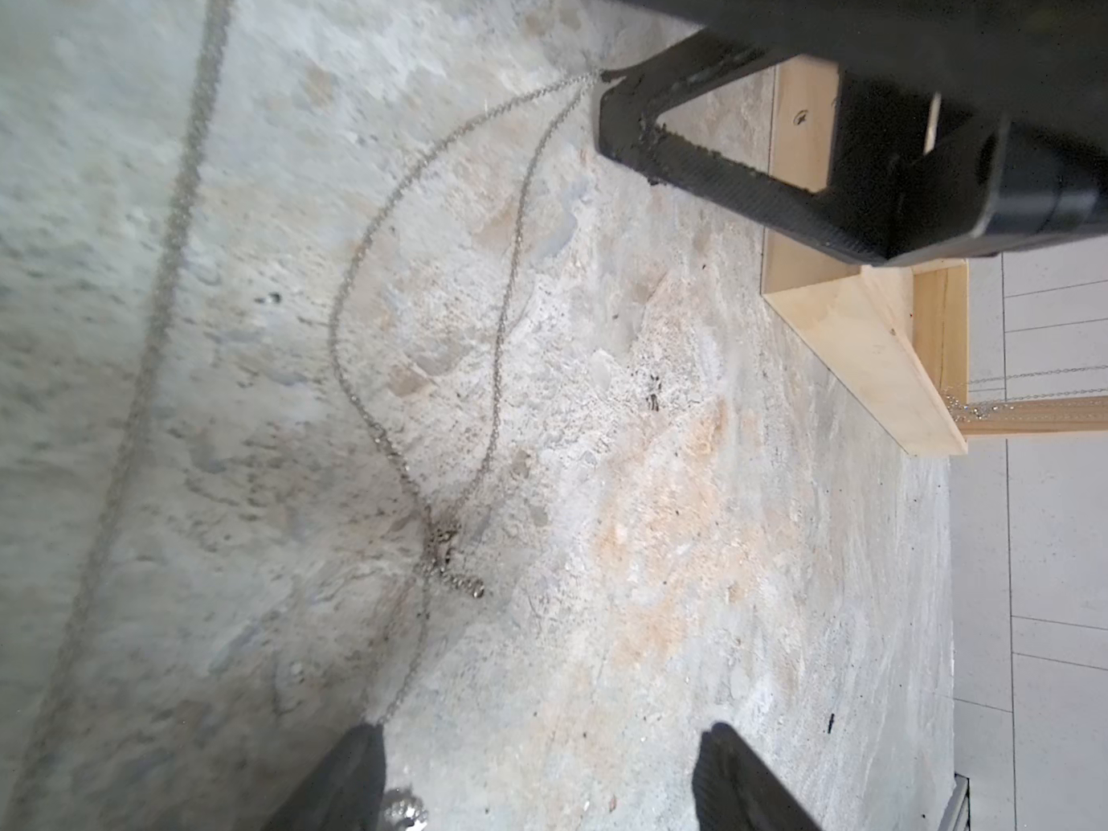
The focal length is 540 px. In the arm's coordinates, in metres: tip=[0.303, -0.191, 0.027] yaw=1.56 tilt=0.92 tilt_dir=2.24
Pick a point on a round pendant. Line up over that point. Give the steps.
Round pendant: at (400, 828)
Where the gripper would land: (458, 703)
Error right in the image ≈ -0.014 m
Error up in the image ≈ -0.018 m
Image right, in the arm's axes = (cos(yaw), sin(yaw)) = (cos(1.56), sin(1.56)) = (0.011, 1.000)
Image up, in the arm's axes = (-sin(yaw), cos(yaw)) = (-1.000, 0.011)
Move = error right × image right + error up × image up = -0.014 × (0.011, 1.000) + (-0.018) × (-1.000, 0.011) = (0.018, -0.014) m
Target = tip + move = (0.303, -0.191) + (0.018, -0.014) = (0.321, -0.205) m
Length of the move = √(0.018² + (-0.014)²) = 0.023 m
Lined up already (within 0.02 m)? 0.023 ≥ 0.02, so no
